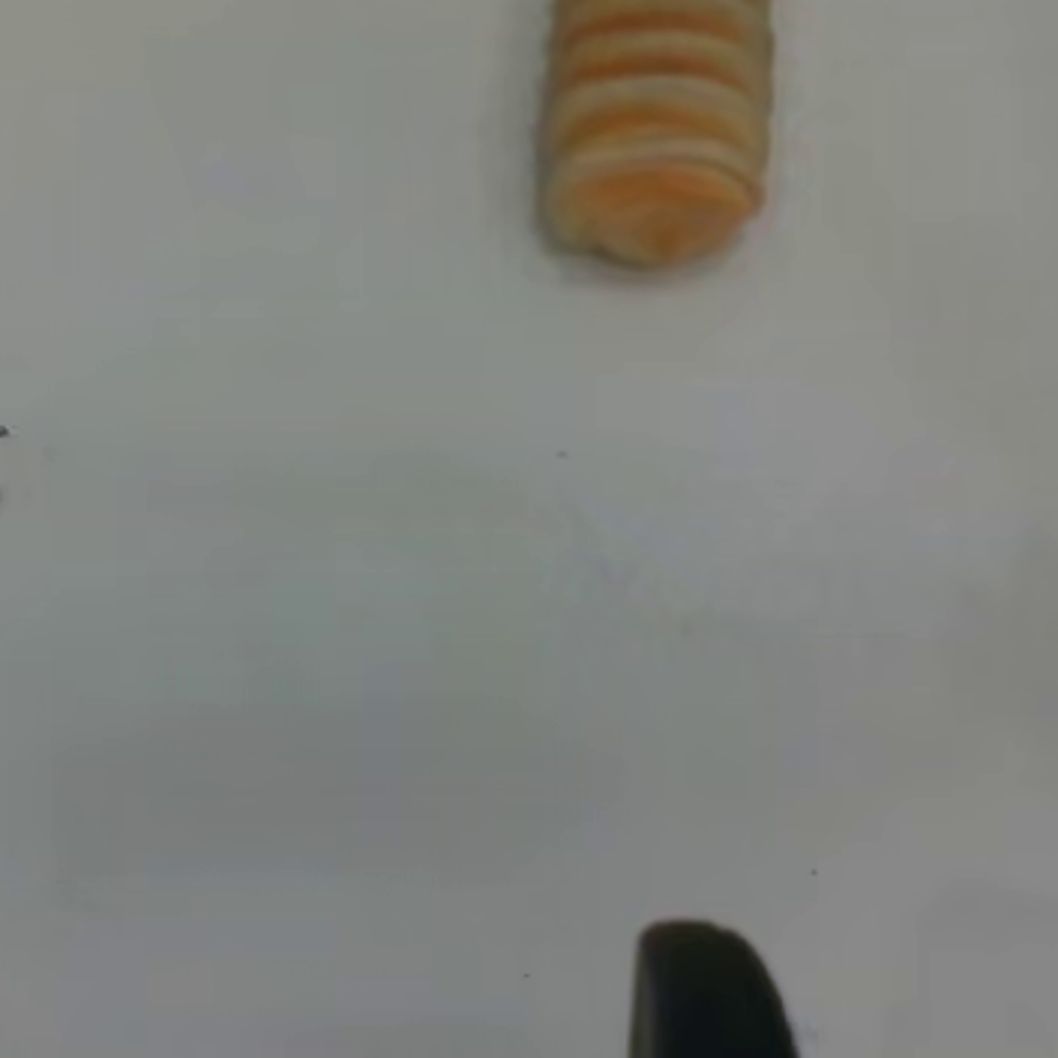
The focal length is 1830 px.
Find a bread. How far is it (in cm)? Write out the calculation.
Position in the image: (660, 43)
Edge pixels: (549, 80), (768, 80)
Apparent span = 768 - 549 = 219 px
Real span ≈ 6.2 cm
Distance = focal length · real span / apparent span = 1830 · 6.2 / 219 = 51.8 cm
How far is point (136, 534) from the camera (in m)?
0.50
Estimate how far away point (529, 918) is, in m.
0.45
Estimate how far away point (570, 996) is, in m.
0.44
